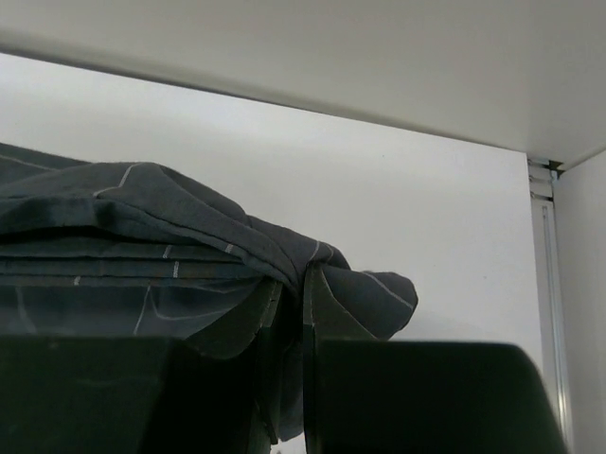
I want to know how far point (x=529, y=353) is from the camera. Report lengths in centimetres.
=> 49.0
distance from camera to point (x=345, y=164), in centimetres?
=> 54.1
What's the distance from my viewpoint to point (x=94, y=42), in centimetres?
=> 48.1
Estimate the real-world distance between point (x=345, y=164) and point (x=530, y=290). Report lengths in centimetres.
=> 31.9
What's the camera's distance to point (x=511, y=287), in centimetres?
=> 51.8
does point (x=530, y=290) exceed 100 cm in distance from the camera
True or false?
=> False
